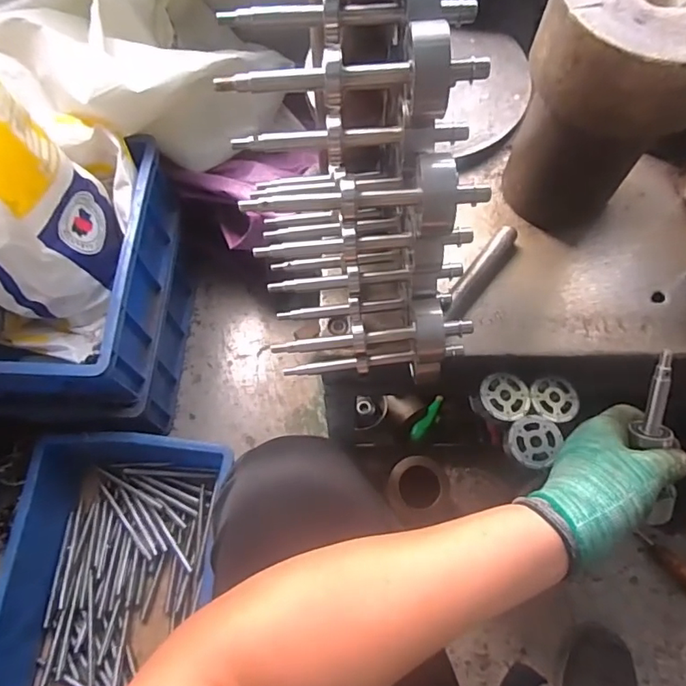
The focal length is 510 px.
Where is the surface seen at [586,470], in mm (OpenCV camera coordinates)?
(178, 93, 376)

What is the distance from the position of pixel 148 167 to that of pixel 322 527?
2.017 feet

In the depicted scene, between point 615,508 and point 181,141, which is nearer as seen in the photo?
point 615,508

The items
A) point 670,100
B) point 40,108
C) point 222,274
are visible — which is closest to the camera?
point 670,100

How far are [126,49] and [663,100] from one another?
2.254 feet

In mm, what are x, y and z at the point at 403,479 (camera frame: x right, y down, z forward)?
(90, 201, 757)

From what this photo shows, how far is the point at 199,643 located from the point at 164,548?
21.77 inches

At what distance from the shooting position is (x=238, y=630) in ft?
1.04

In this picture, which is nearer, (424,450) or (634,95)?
(634,95)

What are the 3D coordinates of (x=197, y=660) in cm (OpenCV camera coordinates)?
(-8.7, 18.9, 30.6)

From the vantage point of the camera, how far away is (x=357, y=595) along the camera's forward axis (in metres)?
0.33

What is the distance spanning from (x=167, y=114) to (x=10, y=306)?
0.37 m

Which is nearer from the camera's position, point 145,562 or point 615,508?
point 615,508

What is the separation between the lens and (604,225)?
55.5cm

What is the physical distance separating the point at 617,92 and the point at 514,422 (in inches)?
12.08

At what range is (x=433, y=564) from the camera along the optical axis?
0.34 m

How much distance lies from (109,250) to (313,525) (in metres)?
0.58

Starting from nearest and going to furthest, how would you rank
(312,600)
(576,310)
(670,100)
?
(312,600)
(670,100)
(576,310)

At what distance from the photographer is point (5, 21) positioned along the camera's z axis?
73.1 cm

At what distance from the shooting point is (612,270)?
0.54 meters

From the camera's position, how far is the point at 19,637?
28.66 inches

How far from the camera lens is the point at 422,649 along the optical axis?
0.33 m

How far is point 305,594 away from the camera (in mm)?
328
